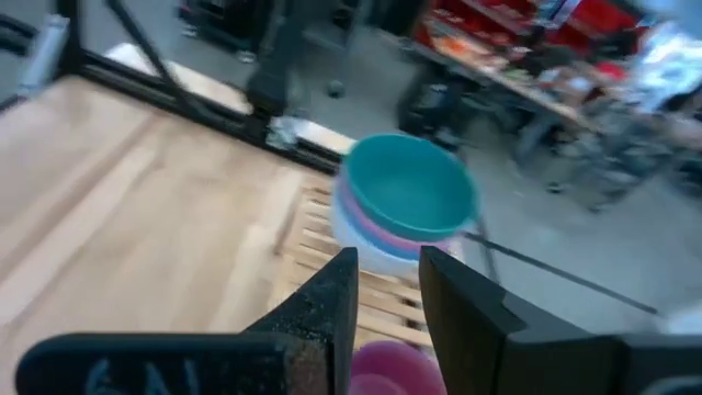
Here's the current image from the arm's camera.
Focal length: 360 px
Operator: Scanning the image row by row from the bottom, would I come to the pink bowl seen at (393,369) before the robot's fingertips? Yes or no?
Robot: Yes.
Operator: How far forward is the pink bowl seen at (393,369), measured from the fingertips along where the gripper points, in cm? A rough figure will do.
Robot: The pink bowl seen at (393,369) is 14cm ahead.
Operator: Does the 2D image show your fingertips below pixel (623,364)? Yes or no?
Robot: No.
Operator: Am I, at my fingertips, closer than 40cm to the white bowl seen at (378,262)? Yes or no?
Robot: Yes.
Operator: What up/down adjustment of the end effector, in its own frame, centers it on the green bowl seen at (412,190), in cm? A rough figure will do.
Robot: Move 8cm down.
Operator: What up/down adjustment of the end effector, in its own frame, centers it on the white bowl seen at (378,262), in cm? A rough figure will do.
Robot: Move 13cm down.
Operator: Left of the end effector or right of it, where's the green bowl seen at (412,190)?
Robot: Right, judging by the image.
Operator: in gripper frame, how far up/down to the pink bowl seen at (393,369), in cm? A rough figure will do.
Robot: It's 19cm down in the gripper's frame.
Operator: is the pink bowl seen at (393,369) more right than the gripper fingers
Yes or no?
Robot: Yes.
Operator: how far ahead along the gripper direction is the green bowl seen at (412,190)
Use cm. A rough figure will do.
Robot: I'd say 31cm.
